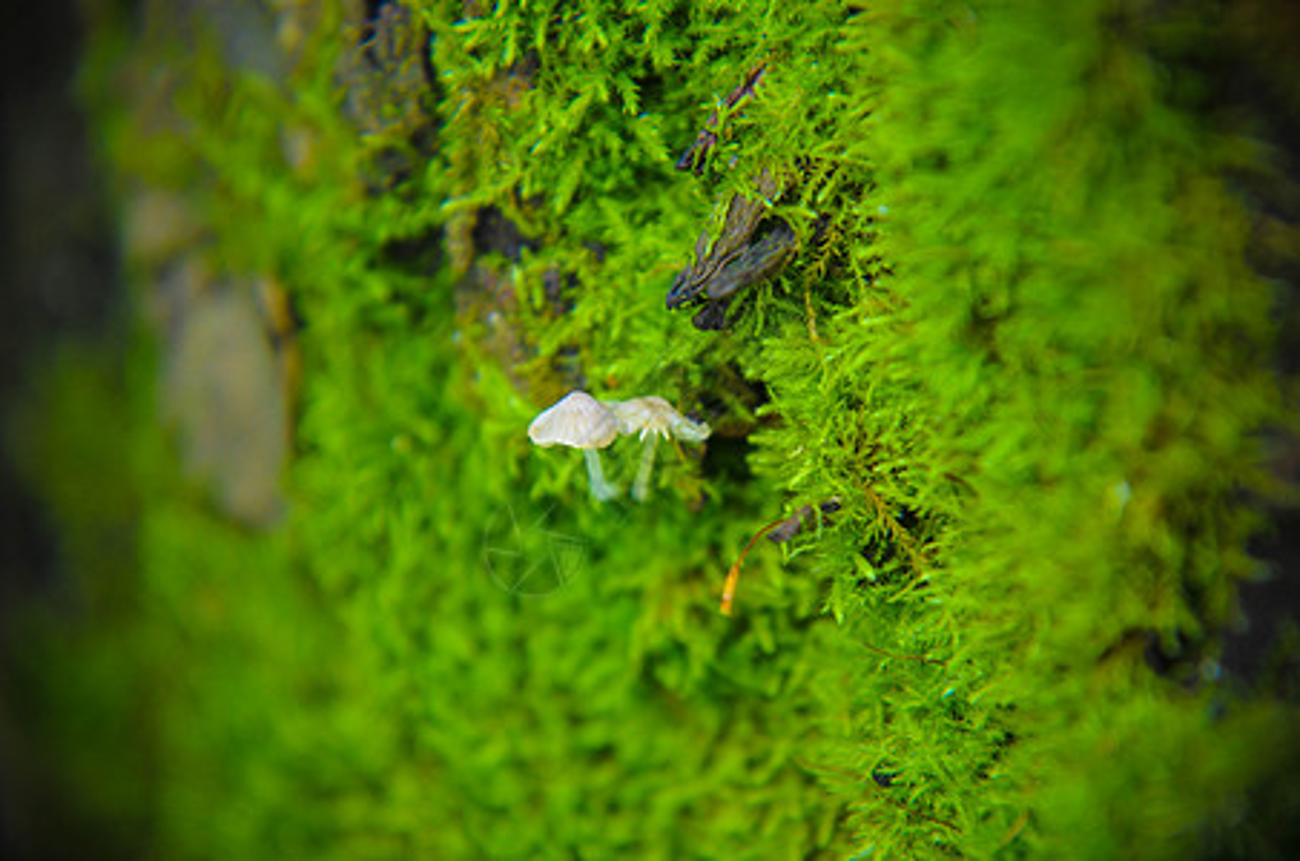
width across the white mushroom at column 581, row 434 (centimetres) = 0.8
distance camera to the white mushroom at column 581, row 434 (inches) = 3.4
